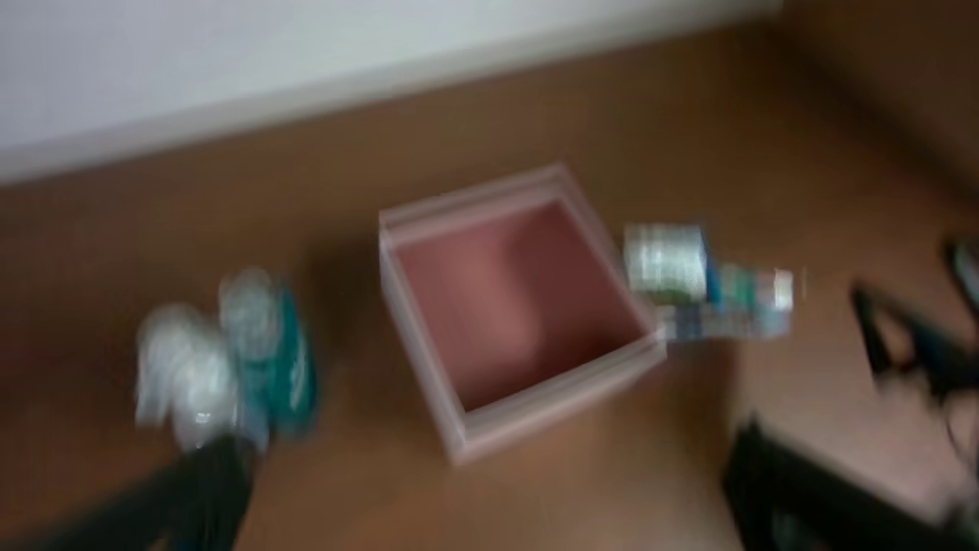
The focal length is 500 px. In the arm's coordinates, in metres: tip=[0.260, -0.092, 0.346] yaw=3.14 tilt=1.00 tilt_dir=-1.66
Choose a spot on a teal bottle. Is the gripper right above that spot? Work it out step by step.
Teal bottle: pixel (279, 360)
Going straight down, the gripper lands at: (424, 542)
Gap right in the image ≈ -0.111 m
Gap up in the image ≈ 0.105 m
Image right, in the arm's axes = (cos(yaw), sin(yaw)) = (cos(3.14), sin(3.14)) = (-1.000, 0.002)
Image up, in the arm's axes = (-sin(yaw), cos(yaw)) = (-0.002, -1.000)
Move = gap right * image right + gap up * image up = -0.111 * (-1.000, 0.002) + 0.105 * (-0.002, -1.000) = (0.111, -0.105) m
Target = tip + move = (0.260, -0.092) + (0.111, -0.105) = (0.371, -0.197) m
Distance to move = sqrt(0.111^2 + (-0.105)^2) = 0.153 m
Lined up (within 0.02 m)? 0.153 >= 0.02, so no
